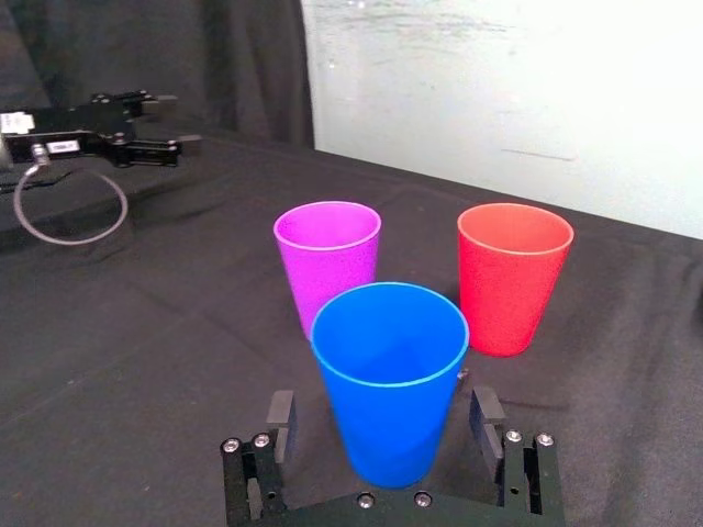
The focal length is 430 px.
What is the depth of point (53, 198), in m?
0.529
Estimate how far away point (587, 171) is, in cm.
69.6
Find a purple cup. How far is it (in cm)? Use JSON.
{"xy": [327, 256], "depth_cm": 23.6}
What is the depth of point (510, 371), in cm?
26.5
